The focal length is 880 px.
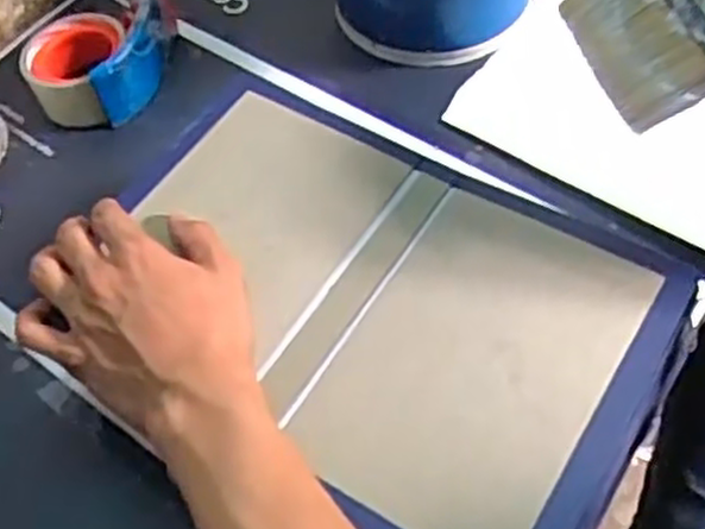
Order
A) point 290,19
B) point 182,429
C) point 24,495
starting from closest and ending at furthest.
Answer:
point 182,429
point 24,495
point 290,19

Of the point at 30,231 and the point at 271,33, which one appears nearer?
the point at 30,231

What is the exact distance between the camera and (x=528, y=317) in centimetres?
46.8

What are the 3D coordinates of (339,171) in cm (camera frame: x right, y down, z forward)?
(-0.8, -5.7, 53.5)

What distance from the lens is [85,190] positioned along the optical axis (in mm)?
696

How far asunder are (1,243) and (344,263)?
30.4cm

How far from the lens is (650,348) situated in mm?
445

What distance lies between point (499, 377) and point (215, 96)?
0.388 metres

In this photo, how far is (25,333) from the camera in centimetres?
47.3

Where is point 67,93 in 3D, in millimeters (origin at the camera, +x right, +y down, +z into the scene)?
(-223, -134, 686)

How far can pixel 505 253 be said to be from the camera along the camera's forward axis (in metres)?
0.495

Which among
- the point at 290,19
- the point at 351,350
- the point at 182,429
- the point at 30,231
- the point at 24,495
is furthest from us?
the point at 290,19

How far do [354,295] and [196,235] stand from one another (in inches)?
3.66

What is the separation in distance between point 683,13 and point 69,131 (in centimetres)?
49.1

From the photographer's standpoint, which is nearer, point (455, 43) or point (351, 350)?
point (351, 350)

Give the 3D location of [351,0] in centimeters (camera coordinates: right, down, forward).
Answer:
(-0.1, -21.4, 70.0)

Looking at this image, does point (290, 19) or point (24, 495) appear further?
point (290, 19)

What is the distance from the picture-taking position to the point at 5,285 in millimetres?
637

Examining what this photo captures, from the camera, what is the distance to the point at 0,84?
2.447 feet

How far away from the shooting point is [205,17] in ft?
2.570

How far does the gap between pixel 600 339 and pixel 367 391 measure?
0.398 feet

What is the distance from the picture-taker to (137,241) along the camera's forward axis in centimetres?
46.0

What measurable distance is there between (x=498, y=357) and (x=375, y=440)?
0.075 meters
